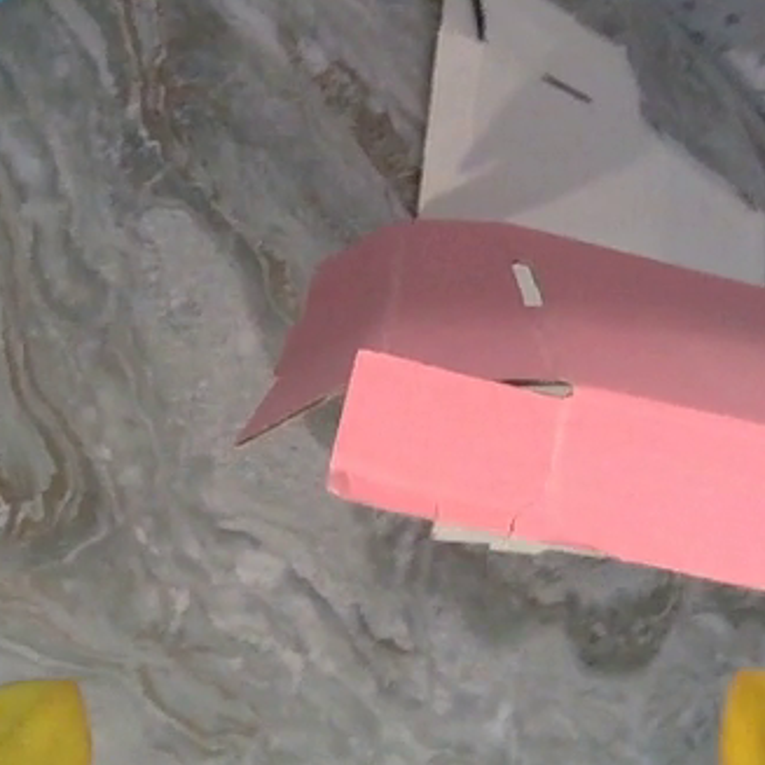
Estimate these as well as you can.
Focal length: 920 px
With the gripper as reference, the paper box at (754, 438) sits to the right.
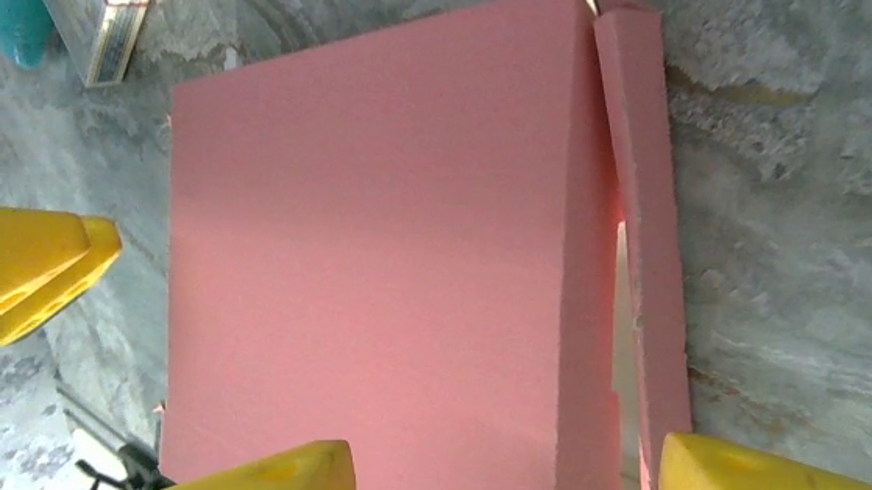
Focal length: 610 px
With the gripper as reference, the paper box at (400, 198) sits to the left.
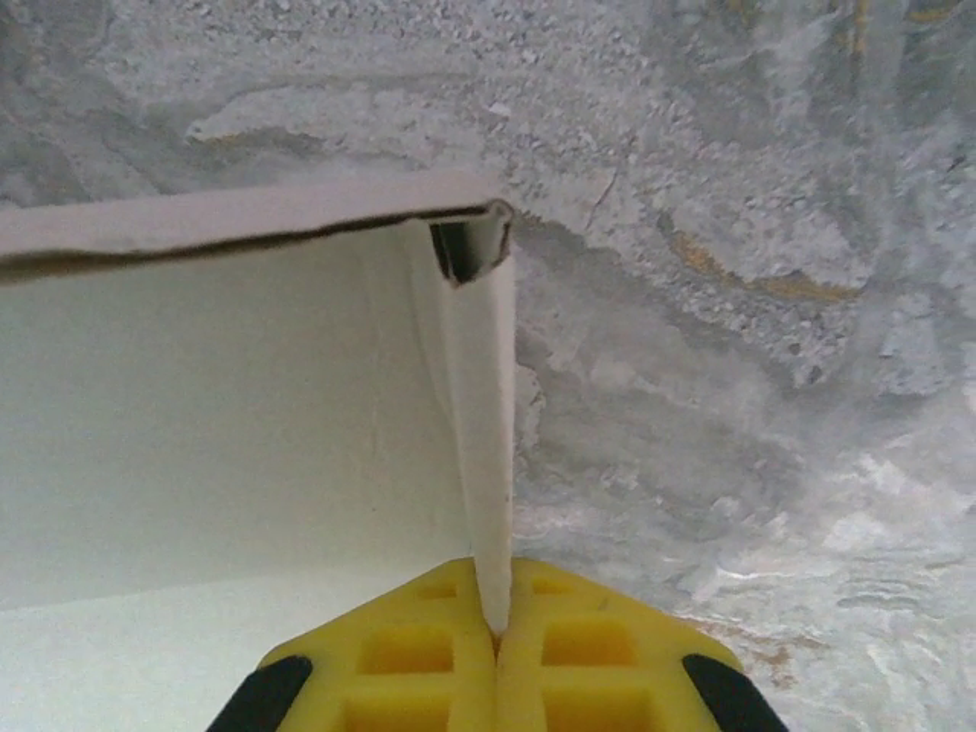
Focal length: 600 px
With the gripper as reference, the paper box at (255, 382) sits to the left.
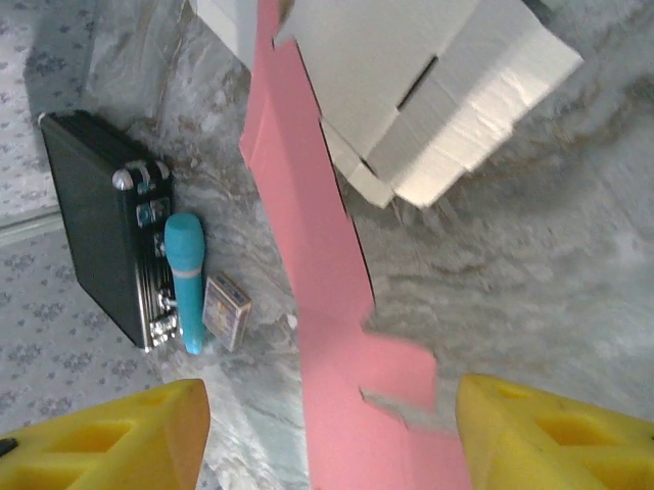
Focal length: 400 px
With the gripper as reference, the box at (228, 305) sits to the left.
